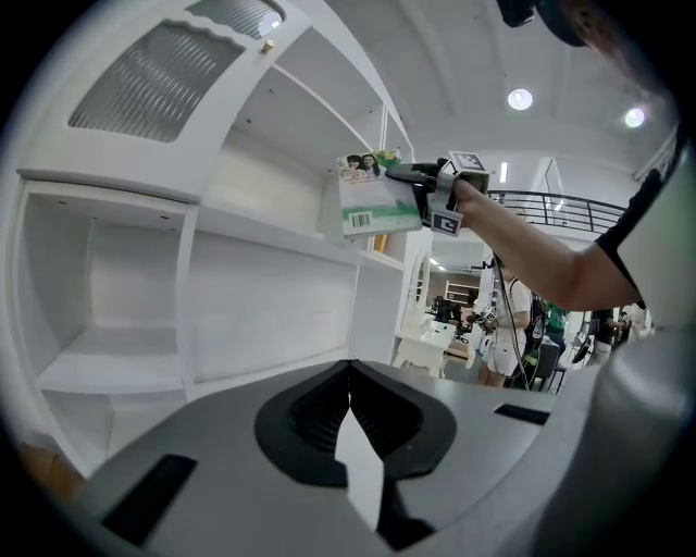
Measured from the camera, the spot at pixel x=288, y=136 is 38 cm away.
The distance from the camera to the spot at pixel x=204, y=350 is 36 cm.
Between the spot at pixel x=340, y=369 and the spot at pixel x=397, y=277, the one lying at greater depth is the spot at pixel x=397, y=277.
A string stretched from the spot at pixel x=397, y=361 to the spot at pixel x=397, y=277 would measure 107 cm.
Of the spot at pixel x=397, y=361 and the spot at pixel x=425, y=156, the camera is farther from the spot at pixel x=425, y=156.
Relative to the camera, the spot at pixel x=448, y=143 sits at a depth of 325 cm.
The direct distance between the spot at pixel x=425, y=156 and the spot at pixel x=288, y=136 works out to 513 cm.
